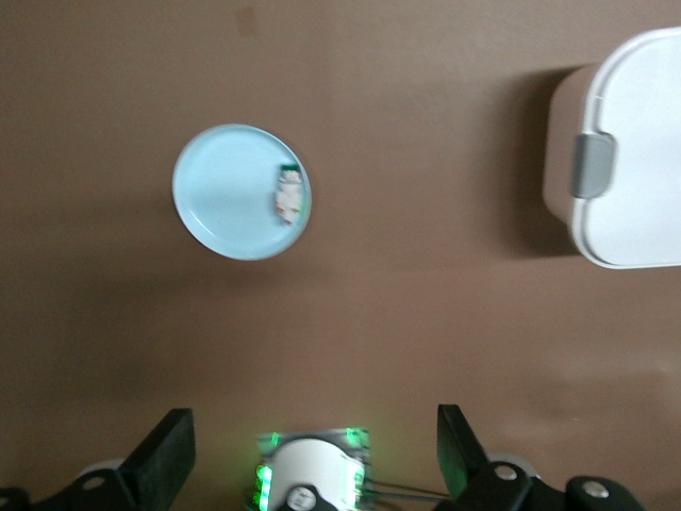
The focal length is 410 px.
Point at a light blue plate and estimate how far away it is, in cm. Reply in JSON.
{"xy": [226, 178], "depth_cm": 56.8}
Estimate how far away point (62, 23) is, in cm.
50.2
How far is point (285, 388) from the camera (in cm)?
69.5
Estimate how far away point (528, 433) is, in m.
0.730
